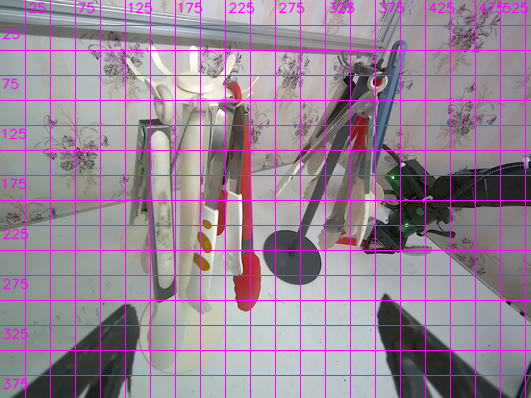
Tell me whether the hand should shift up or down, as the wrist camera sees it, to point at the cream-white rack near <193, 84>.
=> up
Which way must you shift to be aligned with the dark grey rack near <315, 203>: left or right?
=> right
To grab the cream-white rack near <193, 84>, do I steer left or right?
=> left
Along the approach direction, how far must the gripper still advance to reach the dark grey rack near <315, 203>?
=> ~34.5cm
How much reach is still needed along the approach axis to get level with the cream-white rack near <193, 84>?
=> ~12.2cm
